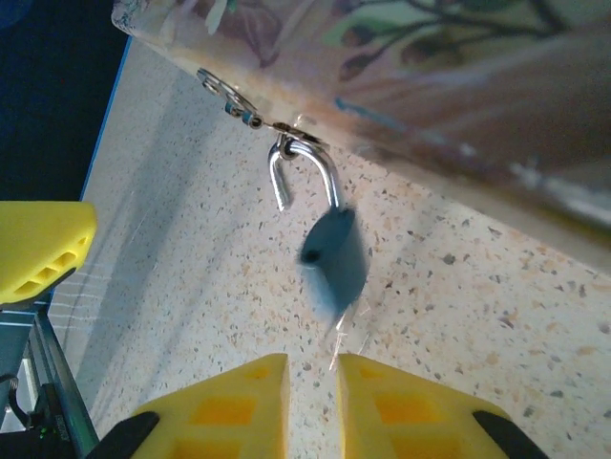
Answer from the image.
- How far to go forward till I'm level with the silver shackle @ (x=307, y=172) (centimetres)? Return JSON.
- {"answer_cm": 10.3}
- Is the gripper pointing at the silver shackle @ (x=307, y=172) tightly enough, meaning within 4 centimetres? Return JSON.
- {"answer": true}
